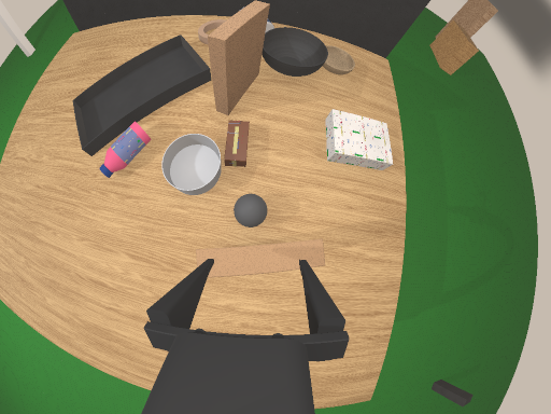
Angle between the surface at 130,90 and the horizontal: 0 deg
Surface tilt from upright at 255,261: 90 deg
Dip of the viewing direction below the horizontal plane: 76 deg
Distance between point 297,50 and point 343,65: 14 centimetres
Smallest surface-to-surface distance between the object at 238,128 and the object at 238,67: 3 centimetres
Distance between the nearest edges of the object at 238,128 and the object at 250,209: 6 centimetres
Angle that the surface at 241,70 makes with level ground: 90 deg
